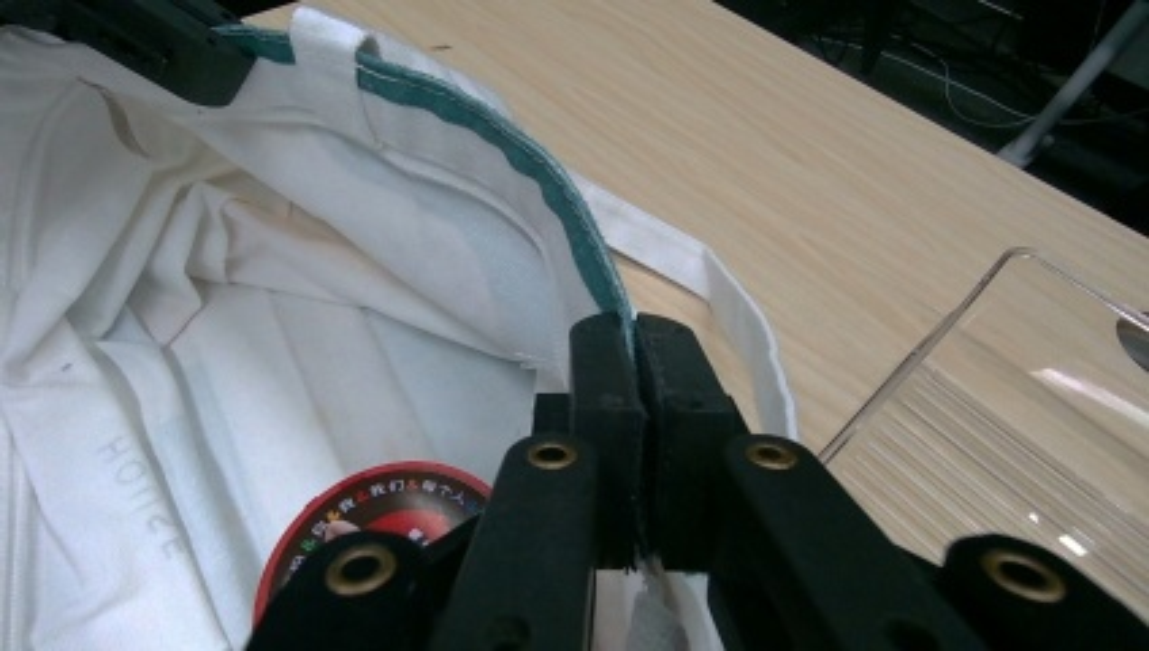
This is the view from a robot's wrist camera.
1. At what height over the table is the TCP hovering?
Approx. 5.2 inches.
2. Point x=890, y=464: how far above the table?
Approx. 0.0 inches.
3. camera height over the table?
Approx. 8.9 inches.
